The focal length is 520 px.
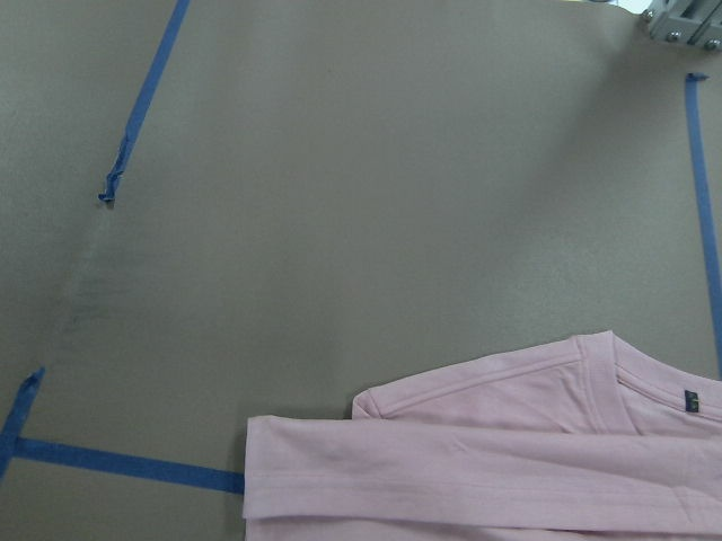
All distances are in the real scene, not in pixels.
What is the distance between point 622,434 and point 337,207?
0.716ft

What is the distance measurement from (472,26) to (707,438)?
33.4cm

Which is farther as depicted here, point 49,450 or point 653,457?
point 653,457

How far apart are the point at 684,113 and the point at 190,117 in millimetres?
368

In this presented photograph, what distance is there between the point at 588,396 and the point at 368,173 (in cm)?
19.6

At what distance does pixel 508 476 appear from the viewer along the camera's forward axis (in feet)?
0.933

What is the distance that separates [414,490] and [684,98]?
36.0 cm

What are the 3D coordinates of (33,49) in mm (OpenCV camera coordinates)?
(-235, -161, 373)

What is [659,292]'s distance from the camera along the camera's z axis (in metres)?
0.339

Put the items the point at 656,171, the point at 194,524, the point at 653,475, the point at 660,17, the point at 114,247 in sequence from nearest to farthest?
the point at 194,524, the point at 653,475, the point at 114,247, the point at 656,171, the point at 660,17

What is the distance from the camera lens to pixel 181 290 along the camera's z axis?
312 millimetres

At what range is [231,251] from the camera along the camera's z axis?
0.325 meters

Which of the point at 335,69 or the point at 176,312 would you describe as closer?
the point at 176,312

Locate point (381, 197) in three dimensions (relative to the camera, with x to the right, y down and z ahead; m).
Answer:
(0.014, -0.050, 0.349)

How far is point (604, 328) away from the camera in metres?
0.326

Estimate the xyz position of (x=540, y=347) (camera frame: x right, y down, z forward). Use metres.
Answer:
(0.108, 0.045, 0.316)

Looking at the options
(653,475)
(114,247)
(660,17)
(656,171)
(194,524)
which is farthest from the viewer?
(660,17)

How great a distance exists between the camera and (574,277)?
33.8 cm

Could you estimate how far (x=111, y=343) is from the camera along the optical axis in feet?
0.973

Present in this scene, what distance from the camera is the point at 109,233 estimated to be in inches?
12.70

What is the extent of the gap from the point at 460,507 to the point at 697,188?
28.1 centimetres

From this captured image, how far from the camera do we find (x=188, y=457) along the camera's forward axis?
277 mm
